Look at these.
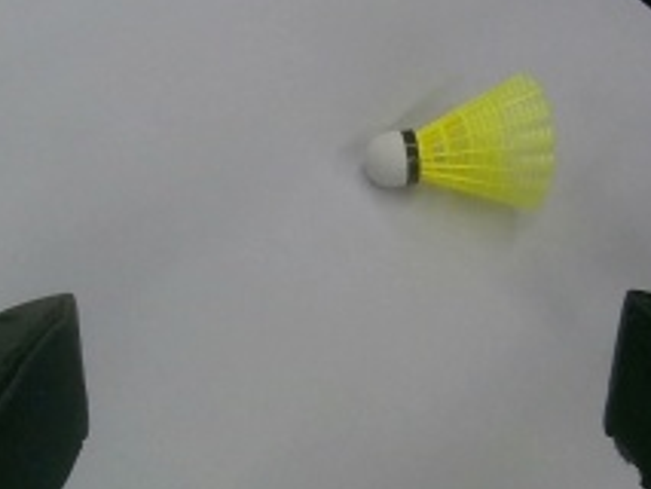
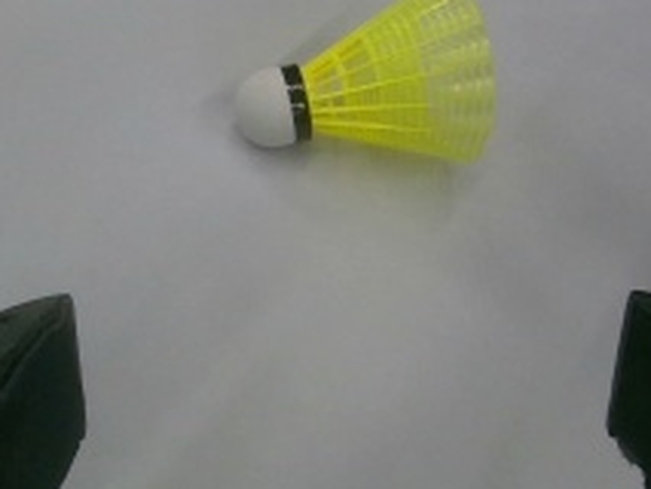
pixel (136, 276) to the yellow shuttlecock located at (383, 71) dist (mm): 104
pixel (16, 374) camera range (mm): 73
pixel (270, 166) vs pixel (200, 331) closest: pixel (200, 331)
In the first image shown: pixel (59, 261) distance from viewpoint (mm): 263
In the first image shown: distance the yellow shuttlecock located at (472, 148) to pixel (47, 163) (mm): 191
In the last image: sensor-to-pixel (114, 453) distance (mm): 170
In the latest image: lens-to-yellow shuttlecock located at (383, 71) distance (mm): 222
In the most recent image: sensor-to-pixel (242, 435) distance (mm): 184
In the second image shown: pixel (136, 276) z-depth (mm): 199
